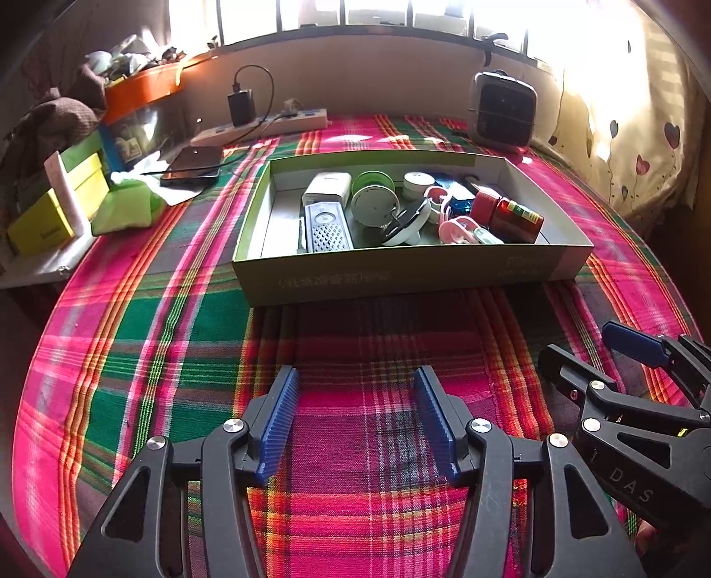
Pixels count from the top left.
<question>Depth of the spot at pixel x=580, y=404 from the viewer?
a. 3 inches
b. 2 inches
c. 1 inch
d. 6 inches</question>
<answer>a.</answer>
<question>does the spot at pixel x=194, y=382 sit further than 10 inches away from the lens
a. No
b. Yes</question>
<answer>a.</answer>
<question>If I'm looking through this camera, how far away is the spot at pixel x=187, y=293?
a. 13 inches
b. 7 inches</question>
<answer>b.</answer>
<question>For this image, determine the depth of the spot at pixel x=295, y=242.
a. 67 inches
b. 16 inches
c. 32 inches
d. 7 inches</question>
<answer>d.</answer>
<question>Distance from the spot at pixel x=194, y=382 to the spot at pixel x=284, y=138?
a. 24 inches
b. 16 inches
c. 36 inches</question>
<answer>b.</answer>
